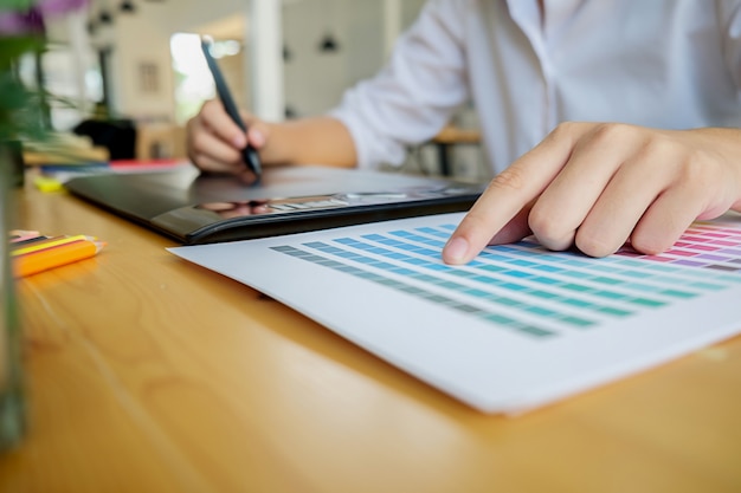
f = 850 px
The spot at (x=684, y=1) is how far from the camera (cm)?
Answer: 89.3 centimetres
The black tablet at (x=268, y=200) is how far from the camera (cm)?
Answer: 69.9 centimetres
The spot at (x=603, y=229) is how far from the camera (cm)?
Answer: 56.3 centimetres
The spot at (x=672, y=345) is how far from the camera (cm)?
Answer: 44.6 centimetres
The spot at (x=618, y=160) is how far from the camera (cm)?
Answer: 57.9 centimetres
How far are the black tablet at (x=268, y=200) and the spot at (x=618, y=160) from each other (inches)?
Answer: 11.1 inches
